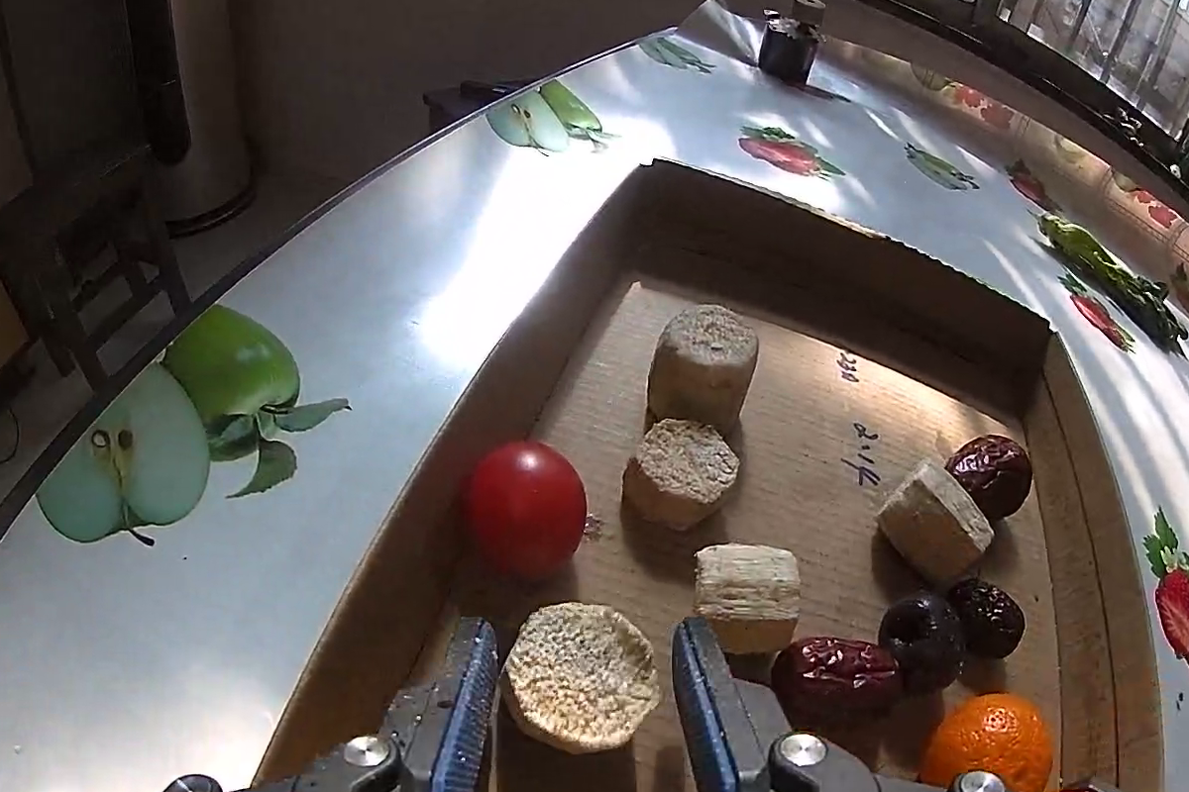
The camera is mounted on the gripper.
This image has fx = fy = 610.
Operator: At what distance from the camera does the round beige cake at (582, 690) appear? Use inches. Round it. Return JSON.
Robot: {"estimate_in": 4}
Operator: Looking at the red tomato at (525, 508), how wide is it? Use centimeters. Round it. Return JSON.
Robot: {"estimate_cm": 3}
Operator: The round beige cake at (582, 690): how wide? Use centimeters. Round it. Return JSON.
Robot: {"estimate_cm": 3}
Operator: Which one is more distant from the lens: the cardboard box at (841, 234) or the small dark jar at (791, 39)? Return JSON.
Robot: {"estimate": "small dark jar"}
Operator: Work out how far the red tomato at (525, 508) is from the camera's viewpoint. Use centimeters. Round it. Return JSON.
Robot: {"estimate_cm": 13}
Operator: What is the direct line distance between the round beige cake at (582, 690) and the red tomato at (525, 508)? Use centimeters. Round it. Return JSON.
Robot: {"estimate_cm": 4}
